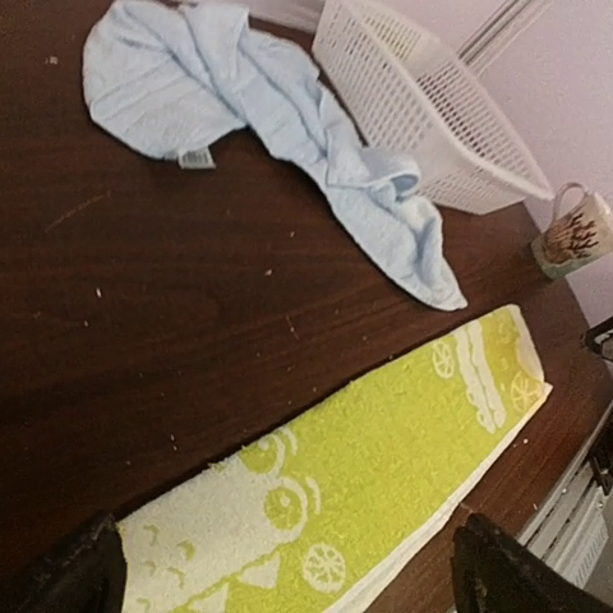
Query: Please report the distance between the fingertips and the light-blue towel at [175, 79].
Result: About 386 mm straight-line.
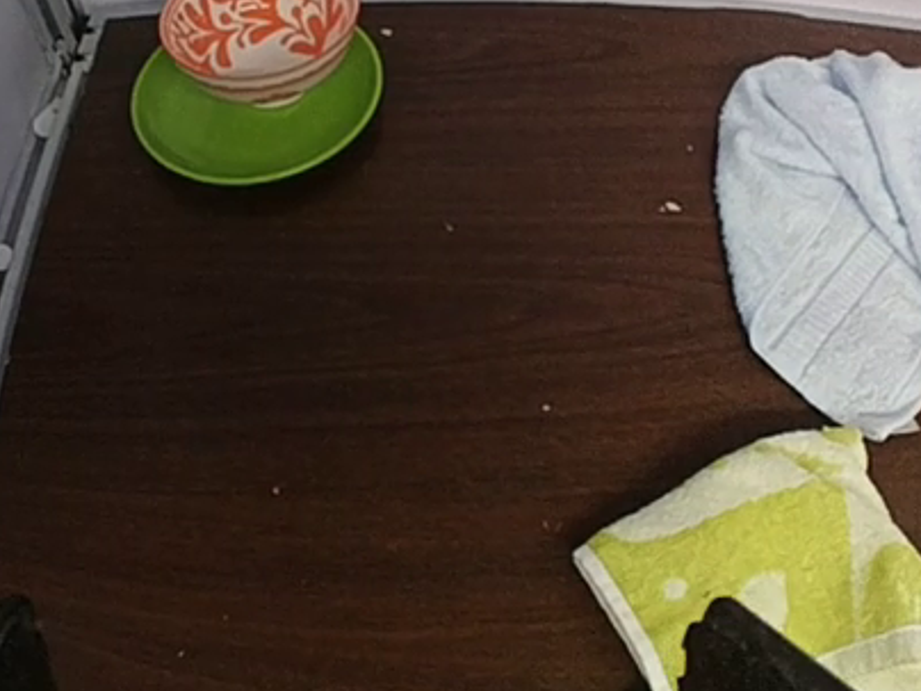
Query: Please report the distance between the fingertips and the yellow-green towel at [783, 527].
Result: About 264 mm straight-line.
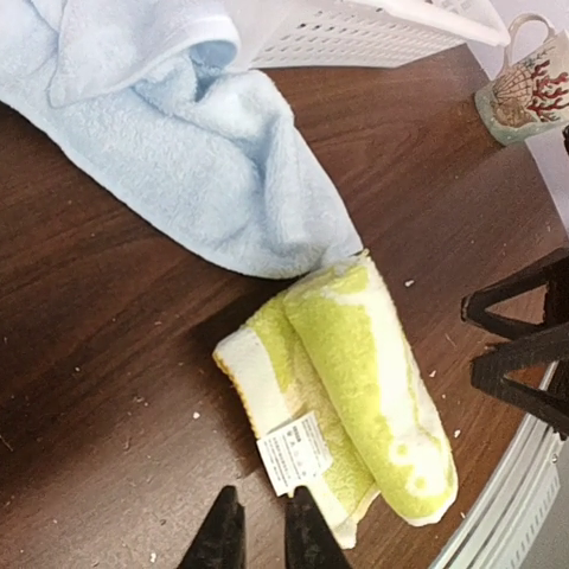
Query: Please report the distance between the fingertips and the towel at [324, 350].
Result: About 82 mm straight-line.
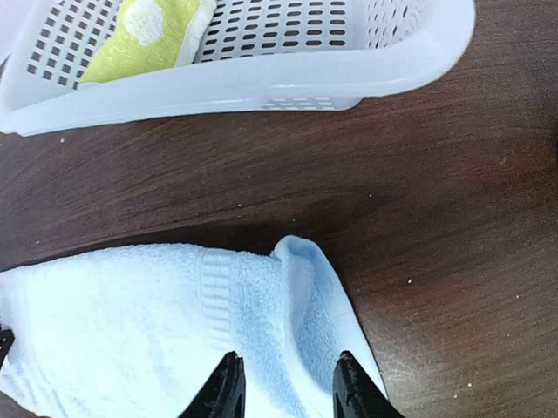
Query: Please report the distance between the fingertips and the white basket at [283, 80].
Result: About 90 mm straight-line.
